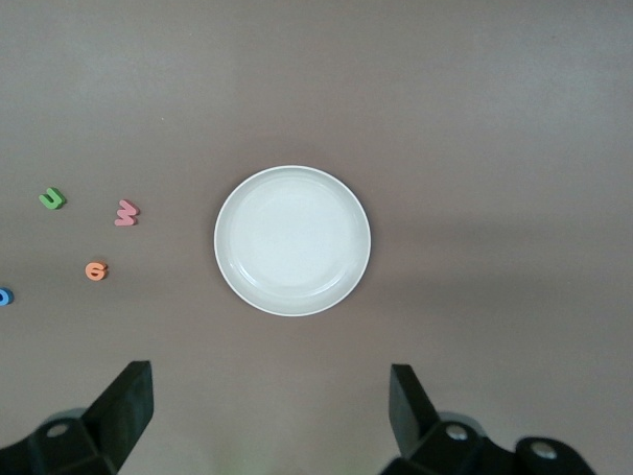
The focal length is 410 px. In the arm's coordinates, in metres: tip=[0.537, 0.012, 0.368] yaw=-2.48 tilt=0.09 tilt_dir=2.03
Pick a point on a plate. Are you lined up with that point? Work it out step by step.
Plate: at (292, 232)
Where the gripper would land: (295, 214)
Gap right in the image ≈ -0.003 m
Gap up in the image ≈ -0.024 m
Image right, in the arm's axes = (cos(yaw), sin(yaw)) = (cos(-2.48), sin(-2.48)) = (-0.789, -0.614)
Image up, in the arm's axes = (-sin(yaw), cos(yaw)) = (0.614, -0.789)
Move = gap right × image right + gap up × image up = -0.003 × (-0.789, -0.614) + (-0.024) × (0.614, -0.789) = (-0.012, 0.021) m
Target = tip + move = (0.537, 0.012) + (-0.012, 0.021) = (0.525, 0.033) m
Distance to move = √((-0.012)² + 0.021²) = 0.024 m
Lined up (within 0.02 m)? 0.024 ≥ 0.02, so no
